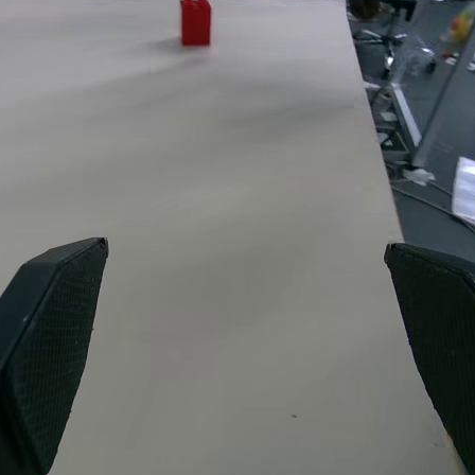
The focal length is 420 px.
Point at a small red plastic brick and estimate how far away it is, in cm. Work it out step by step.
Pixel: (195, 12)
Endpoints: (181, 20), (210, 20)
Size in the image = 210 - 181 = 29 px
Real size: about 3.2 cm
Distance from the camera = focal length * real size / size in the image = 420 * 3.2 / 29 = 46.3 cm
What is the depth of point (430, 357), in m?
0.08
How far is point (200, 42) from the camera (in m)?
0.48
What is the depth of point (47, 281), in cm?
7.1
